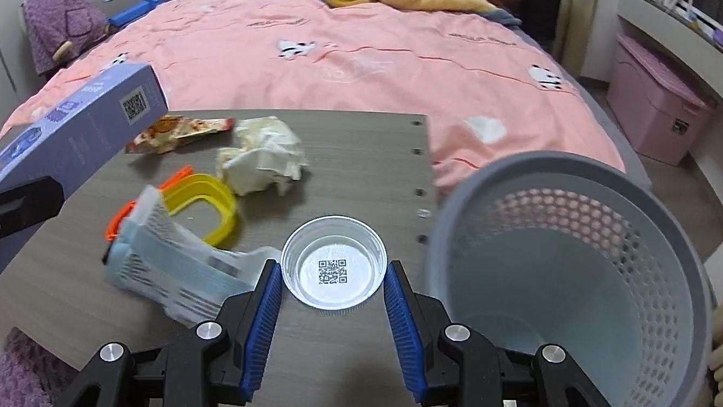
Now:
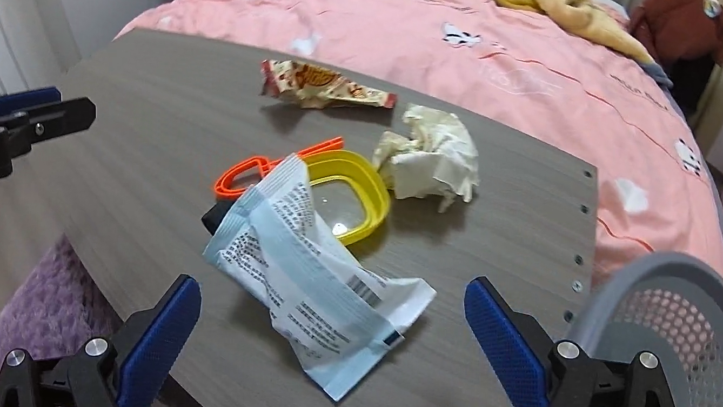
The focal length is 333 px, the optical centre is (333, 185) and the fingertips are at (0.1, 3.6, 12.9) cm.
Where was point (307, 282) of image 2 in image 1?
[178, 271]
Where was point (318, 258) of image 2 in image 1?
[180, 251]
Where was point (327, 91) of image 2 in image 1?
[174, 133]
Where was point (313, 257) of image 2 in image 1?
[176, 251]
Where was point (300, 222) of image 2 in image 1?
[163, 231]
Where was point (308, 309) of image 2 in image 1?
[186, 292]
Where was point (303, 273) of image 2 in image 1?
[173, 266]
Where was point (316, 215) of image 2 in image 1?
[175, 224]
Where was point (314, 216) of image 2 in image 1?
[174, 224]
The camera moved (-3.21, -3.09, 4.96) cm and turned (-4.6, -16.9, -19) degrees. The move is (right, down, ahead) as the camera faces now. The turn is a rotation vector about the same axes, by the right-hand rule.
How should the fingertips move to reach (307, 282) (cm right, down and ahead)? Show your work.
In image 1: (178, 271)
Lens distortion: significant, but it mostly cancels in the depth
With the camera's turn undone = (178, 271) rotated by (4.6, 16.9, 19) degrees = (273, 203)
Shift in y = 203 - 282 = -79 px
Pixels from centre = 203 - 185 = 18 px
Depth = (focal length * move down - pixels from centre * move ahead) / shift = (333 * (-3.09) - 18 * 4.96) / (-79) = (-1028.97 - 89.28) / (-79) = -1118.25 / (-79) = 14.2 cm
Right of the camera = (x - centre x) * depth / focal length = (307 - 333) * 14.2 / 333 = -1.1 cm
Down from the camera = (y - centre y) * depth / focal length = (282 - 185) * 14.2 / 333 = 4.1 cm
Offset = (right, down, depth) - fingertips = (-1.1, 4.1, 14.2) - (0.1, 3.6, 12.9) = (-1.2, 0.5, 1.3) cm
If I closed now, would that point be between the fingertips? maybe
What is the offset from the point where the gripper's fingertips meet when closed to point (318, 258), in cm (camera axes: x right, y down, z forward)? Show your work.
In image 1: (180, 251)
Lens distortion: significant, but it mostly cancels in the depth
With the camera's turn undone = (180, 251) rotated by (4.6, 16.9, 19) degrees = (279, 186)
Shift in y = 186 - 258 = -72 px
Pixels from centre = 186 - 185 = 1 px
Depth = (focal length * move down - pixels from centre * move ahead) / shift = (333 * (-3.09) - 1 * 4.96) / (-72) = (-1028.97 - 4.96) / (-72) = -1033.93 / (-72) = 14.4 cm
Right of the camera = (x - centre x) * depth / focal length = (318 - 333) * 14.4 / 333 = -0.6 cm
Down from the camera = (y - centre y) * depth / focal length = (258 - 185) * 14.4 / 333 = 3.2 cm
Offset = (right, down, depth) - fingertips = (-0.6, 3.2, 14.4) - (0.1, 3.6, 12.9) = (-0.7, -0.4, 1.5) cm
If I closed now, would that point be between the fingertips? maybe
